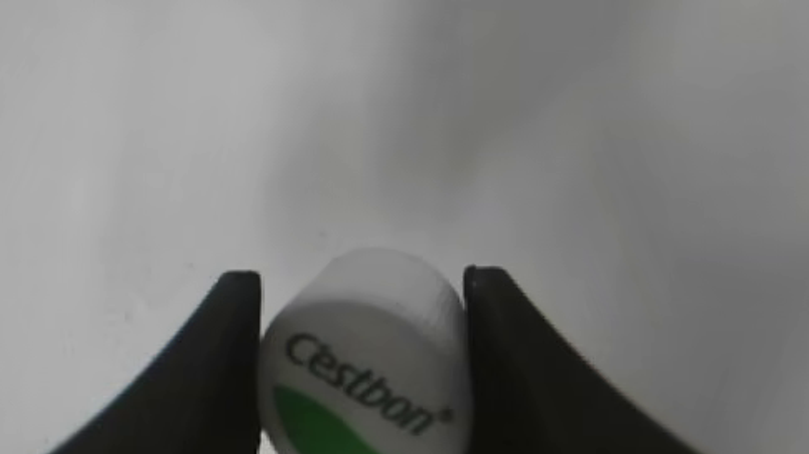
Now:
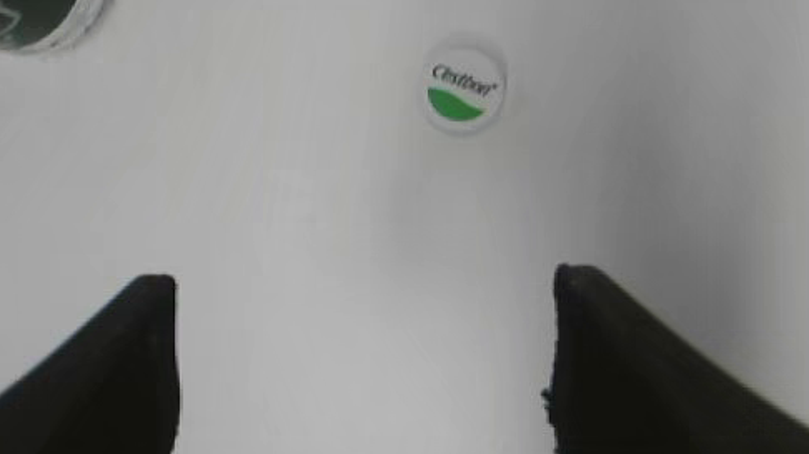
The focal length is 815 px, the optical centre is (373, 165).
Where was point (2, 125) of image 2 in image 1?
out of view
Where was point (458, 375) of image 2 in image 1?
out of view
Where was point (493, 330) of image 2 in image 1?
out of view
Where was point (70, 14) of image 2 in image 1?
out of view
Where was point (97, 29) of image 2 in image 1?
out of view
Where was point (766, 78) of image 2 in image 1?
out of view
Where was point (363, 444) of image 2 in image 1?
out of view
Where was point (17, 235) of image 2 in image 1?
out of view
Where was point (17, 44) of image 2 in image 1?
out of view
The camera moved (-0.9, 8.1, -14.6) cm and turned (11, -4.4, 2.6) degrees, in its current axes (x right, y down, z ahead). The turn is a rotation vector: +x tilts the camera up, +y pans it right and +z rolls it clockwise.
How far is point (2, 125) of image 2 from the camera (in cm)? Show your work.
Match in image 1: out of view, so can't triangulate
Depth by eye ≈ 31.9 cm
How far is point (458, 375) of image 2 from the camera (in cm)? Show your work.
Match in image 1: out of view, so can't triangulate
Depth by eye ≈ 29.8 cm
